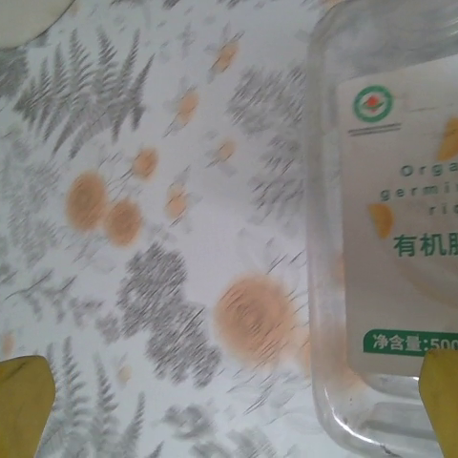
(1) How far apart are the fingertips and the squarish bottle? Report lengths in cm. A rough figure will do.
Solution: 9
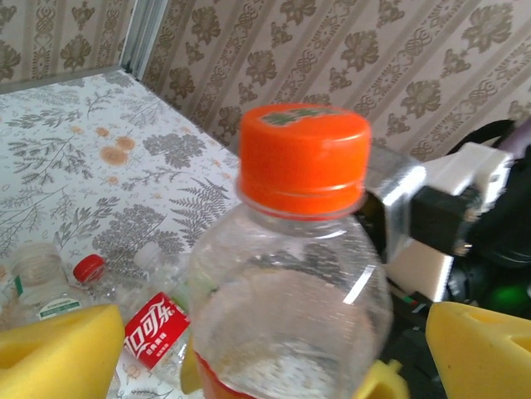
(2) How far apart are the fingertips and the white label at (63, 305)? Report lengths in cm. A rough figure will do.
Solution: 26
